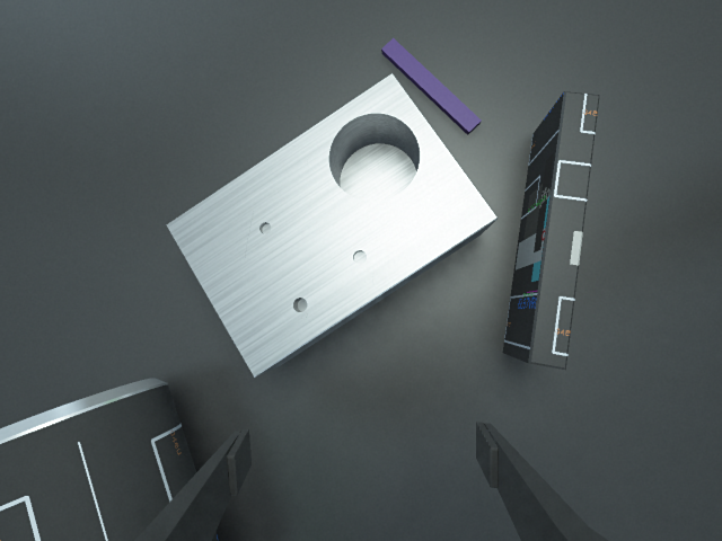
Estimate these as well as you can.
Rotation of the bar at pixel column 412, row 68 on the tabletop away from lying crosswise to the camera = 48°
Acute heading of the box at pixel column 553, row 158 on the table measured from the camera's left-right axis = 80°
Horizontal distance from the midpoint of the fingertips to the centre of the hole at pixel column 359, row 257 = 6.7cm
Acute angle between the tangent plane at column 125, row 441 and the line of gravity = 26°
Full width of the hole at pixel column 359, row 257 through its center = 0.6cm
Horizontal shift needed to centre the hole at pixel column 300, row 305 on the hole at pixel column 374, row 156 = 6.9cm
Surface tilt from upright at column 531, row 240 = 0°
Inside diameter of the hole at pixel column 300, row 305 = 0.6cm
